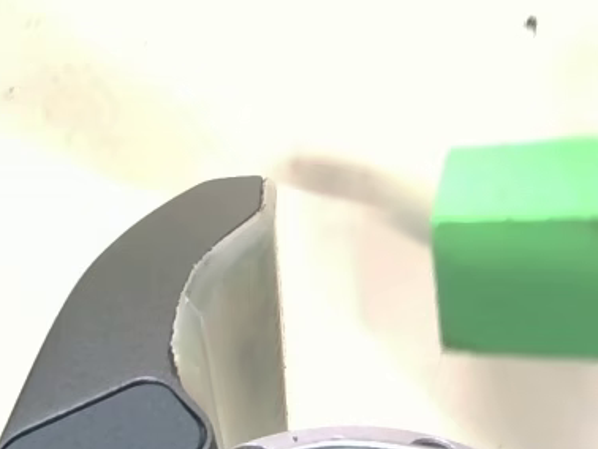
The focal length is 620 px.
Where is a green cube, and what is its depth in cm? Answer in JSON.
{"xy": [530, 275], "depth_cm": 14.1}
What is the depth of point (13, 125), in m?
0.219
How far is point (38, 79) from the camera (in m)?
0.204
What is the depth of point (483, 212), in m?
0.139
